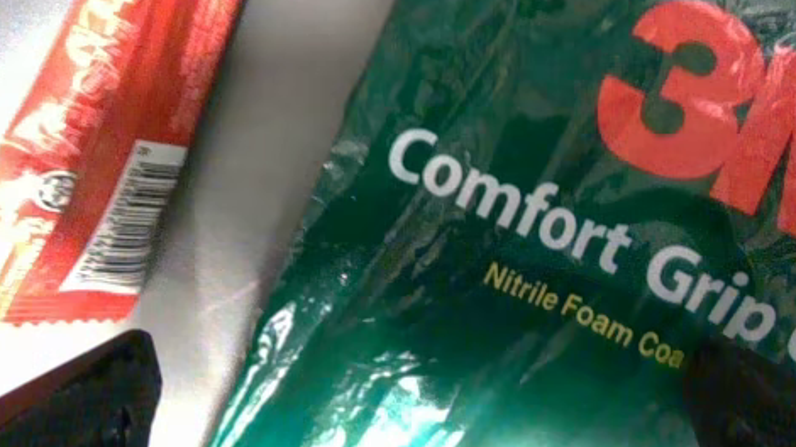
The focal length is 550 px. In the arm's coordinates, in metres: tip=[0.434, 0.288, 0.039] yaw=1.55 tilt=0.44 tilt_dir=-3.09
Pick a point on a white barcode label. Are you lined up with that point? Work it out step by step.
White barcode label: pixel (112, 266)
Going straight down, the gripper lands at: (411, 353)
Offset right in the picture ≈ -0.057 m
Offset up in the picture ≈ 0.014 m
Picture right, in the arm's axes = (cos(yaw), sin(yaw)) = (cos(1.55), sin(1.55)) = (0.021, 1.000)
Picture up, in the arm's axes = (-sin(yaw), cos(yaw)) = (-1.000, 0.021)
Move = offset right × picture right + offset up × picture up = -0.057 × (0.021, 1.000) + 0.014 × (-1.000, 0.021) = (-0.015, -0.057) m
Goal = tip + move = (0.434, 0.288) + (-0.015, -0.057) = (0.419, 0.231) m
Distance to move = √((-0.015)² + (-0.057)²) = 0.059 m
Lined up (within 0.02 m)? 0.059 ≥ 0.02, so no
